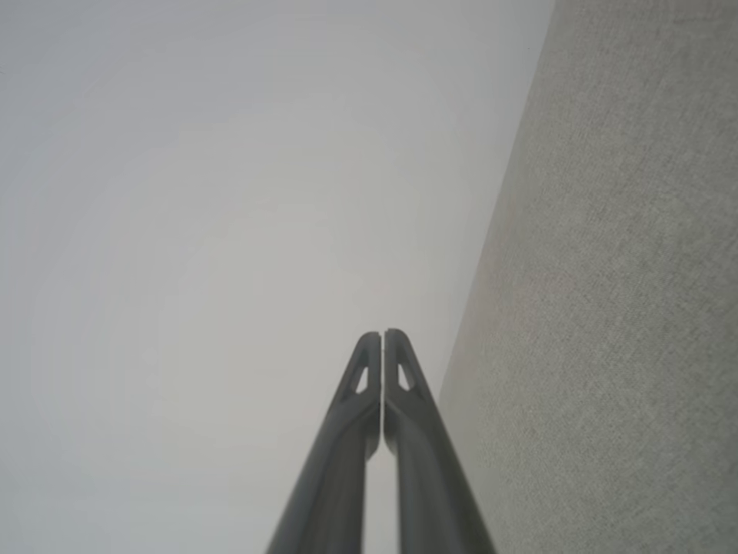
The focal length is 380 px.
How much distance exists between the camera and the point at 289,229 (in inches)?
21.89

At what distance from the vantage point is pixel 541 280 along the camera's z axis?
26.3 centimetres

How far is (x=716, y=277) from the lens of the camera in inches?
5.42

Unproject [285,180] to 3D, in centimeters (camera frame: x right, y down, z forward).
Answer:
(-11.6, -13.4, 53.2)

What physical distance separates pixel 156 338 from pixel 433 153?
1.715 feet

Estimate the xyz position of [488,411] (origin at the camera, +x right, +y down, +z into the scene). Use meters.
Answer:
(0.107, 0.120, 0.339)

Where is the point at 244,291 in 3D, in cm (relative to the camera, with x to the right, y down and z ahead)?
(-19.2, 2.2, 59.3)

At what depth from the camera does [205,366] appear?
65.6 cm

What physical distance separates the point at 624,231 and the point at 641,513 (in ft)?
0.430

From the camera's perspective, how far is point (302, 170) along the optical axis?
0.530 metres

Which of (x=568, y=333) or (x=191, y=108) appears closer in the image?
(x=568, y=333)

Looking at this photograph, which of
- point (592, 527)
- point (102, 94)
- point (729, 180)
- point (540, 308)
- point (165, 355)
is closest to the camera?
point (729, 180)

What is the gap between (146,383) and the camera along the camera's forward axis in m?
0.660

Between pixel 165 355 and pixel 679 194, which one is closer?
pixel 679 194

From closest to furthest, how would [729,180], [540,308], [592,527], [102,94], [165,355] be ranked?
[729,180], [592,527], [540,308], [102,94], [165,355]

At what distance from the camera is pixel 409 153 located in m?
0.535

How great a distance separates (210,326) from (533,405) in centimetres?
51.9

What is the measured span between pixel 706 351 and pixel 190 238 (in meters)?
0.576

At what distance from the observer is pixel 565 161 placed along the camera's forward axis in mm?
250

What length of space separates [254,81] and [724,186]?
491 millimetres

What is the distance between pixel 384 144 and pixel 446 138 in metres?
0.086

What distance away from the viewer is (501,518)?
0.970 ft

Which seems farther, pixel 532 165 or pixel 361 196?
pixel 361 196
